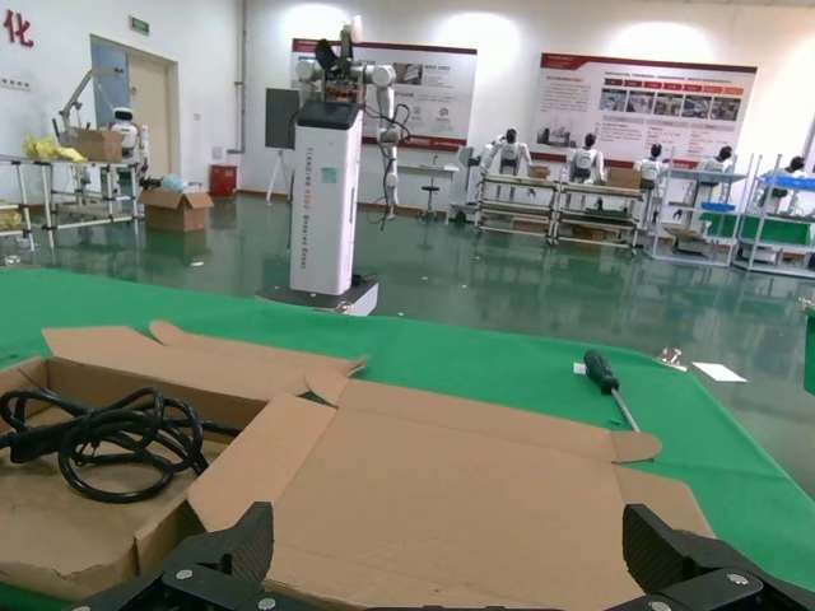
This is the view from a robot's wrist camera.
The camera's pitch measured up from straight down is 72 degrees.
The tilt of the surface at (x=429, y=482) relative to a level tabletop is 3 degrees.
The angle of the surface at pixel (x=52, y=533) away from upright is 87 degrees.
